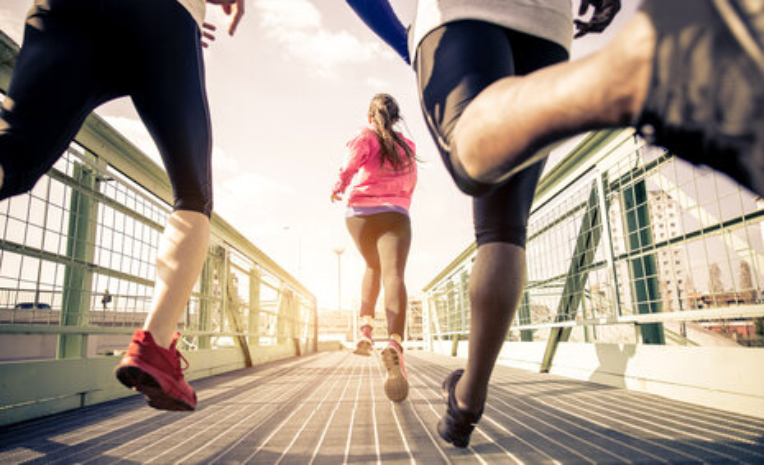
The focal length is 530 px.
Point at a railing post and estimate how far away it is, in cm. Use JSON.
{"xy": [79, 262], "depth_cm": 249.8}
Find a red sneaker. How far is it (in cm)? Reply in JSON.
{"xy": [156, 373], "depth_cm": 116.9}
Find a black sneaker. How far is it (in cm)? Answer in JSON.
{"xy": [455, 416], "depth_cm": 133.5}
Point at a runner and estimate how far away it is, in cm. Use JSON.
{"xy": [382, 229], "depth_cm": 278.8}
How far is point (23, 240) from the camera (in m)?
2.075
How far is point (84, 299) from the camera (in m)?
2.510
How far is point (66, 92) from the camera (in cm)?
121.0
